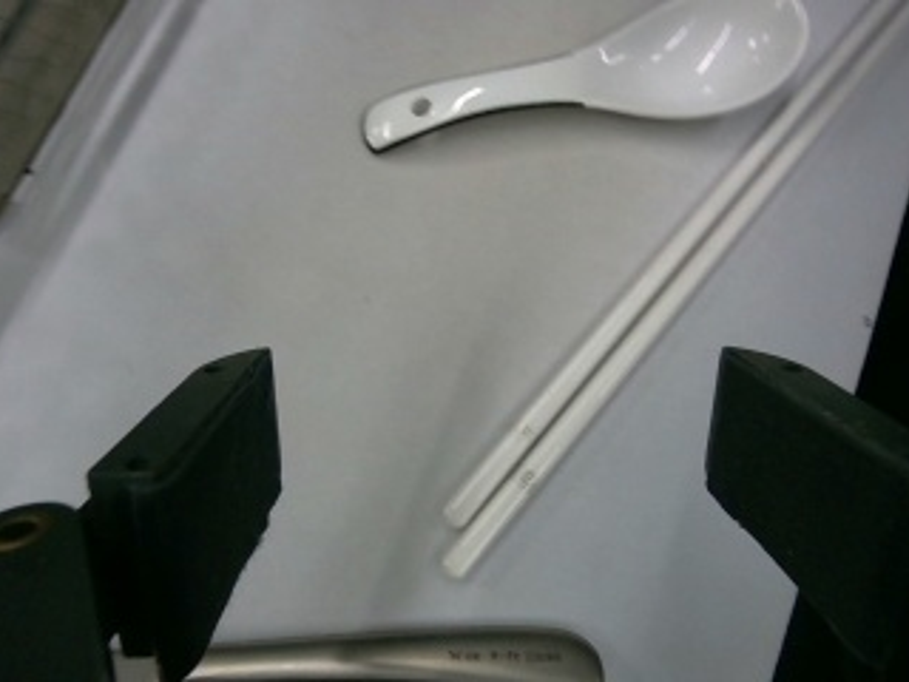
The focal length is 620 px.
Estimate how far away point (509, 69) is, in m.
0.19
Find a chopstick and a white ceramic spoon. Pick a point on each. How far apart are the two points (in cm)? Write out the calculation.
Chopstick: at (561, 416), depth ≈ 17.8 cm
White ceramic spoon: at (708, 52), depth ≈ 18.5 cm
Offset in the image plane ≈ 11.9 cm
Depth offset = 18.5 - 17.8 = 0.7 cm
Distance = √(offset in the image plane² + depth offset²) = √(11.9² + 0.7²) = 11.9 cm
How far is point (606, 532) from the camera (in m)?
0.17
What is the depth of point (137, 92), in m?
0.20
